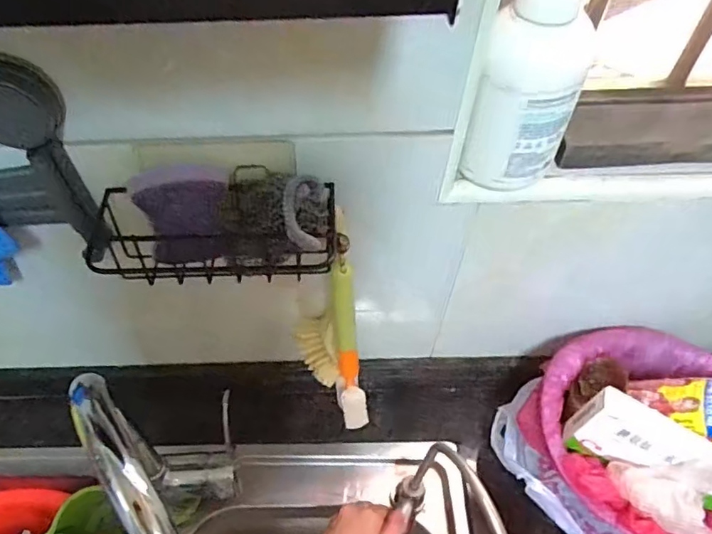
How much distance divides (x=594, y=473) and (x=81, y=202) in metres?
0.510

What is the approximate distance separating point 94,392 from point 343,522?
0.291 metres

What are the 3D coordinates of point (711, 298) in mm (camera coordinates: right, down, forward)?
(403, 40, 680)

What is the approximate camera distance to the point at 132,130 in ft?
1.431

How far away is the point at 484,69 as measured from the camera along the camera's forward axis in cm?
40.9

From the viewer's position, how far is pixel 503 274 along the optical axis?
0.702 metres

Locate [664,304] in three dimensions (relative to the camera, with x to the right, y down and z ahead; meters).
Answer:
(0.362, 0.049, 0.699)

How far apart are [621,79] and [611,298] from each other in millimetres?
253

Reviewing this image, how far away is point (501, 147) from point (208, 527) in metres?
0.506

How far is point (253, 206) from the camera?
1.470 feet

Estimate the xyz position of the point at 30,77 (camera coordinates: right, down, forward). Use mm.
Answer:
(-220, -126, 377)

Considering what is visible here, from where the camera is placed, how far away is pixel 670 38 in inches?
24.28

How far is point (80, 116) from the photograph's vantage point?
41.3 cm

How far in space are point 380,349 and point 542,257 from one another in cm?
22.2

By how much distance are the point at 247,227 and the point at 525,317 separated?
1.375 feet

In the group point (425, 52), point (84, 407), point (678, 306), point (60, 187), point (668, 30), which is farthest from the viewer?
point (678, 306)

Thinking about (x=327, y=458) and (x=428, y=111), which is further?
(x=327, y=458)

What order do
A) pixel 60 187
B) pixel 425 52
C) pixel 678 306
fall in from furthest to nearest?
pixel 678 306
pixel 60 187
pixel 425 52

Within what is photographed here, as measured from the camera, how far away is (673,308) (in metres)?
0.698

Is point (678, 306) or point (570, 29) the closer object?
point (570, 29)

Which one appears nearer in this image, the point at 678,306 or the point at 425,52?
the point at 425,52

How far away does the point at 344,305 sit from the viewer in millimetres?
490

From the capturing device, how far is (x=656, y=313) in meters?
0.705
